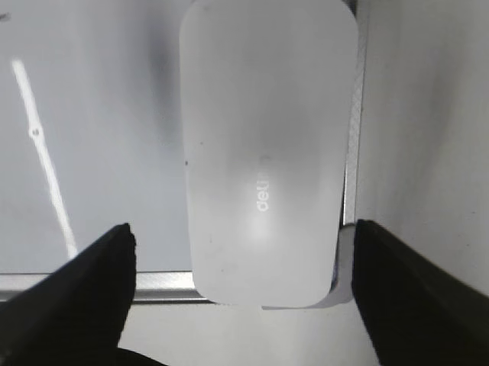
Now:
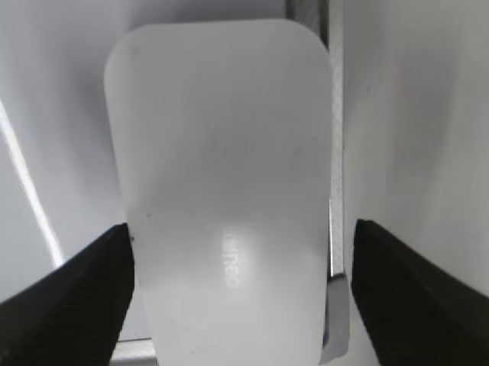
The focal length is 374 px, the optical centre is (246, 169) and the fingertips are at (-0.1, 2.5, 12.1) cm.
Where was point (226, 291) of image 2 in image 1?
[255, 217]
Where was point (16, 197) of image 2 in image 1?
[80, 134]
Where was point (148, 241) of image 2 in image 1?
[198, 166]
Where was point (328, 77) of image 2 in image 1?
[354, 39]
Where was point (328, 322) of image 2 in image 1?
[337, 267]
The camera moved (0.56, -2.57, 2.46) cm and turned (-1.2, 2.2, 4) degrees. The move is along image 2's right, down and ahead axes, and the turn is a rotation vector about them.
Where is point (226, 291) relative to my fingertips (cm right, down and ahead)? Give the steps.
Match in image 1: (255, 217)
Lens distortion: small
Corrected for the turn = (255, 217) rotated by (1.2, -2.2, -4) degrees = (244, 209)
Disparity in y = 209 - 291 = -82 px
Pixels from centre = 209 - 169 = 40 px
Depth = (focal length × move down - pixels from centre × move ahead) / disparity = (374 × (-2.57) - 40 × 2.46) / (-82) = (-961.18 - 98.4) / (-82) = -1059.58 / (-82) = 12.9 cm
Right of the camera = (x - centre x) × depth / focal length = (226 - 246) × 12.9 / 374 = -0.7 cm
Down from the camera = (y - centre y) × depth / focal length = (291 - 169) × 12.9 / 374 = 4.2 cm
Offset = (right, down, depth) - fingertips = (-0.7, 4.2, 12.9) - (-0.1, 2.5, 12.1) = (-0.6, 1.7, 0.8) cm
Between the fingers? no
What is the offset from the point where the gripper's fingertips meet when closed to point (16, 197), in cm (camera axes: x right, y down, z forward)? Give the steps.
Match in image 1: (80, 134)
Lens distortion: small
Corrected for the turn = (80, 134) rotated by (1.2, -2.2, -4) degrees = (60, 138)
Disparity in y = 138 - 197 = -59 px
Pixels from centre = 138 - 169 = -31 px
Depth = (focal length × move down - pixels from centre × move ahead) / disparity = (374 × (-2.57) - (-31) × 2.46) / (-59) = (-961.18 - (-76.26)) / (-59) = -884.92 / (-59) = 15.0 cm
Right of the camera = (x - centre x) × depth / focal length = (16 - 246) × 15.0 / 374 = -9.2 cm
Down from the camera = (y - centre y) × depth / focal length = (197 - 169) × 15.0 / 374 = 1.1 cm
Offset = (right, down, depth) - fingertips = (-9.2, 1.1, 15.0) - (-0.1, 2.5, 12.1) = (-9.1, -1.4, 2.9) cm
Between the fingers? no
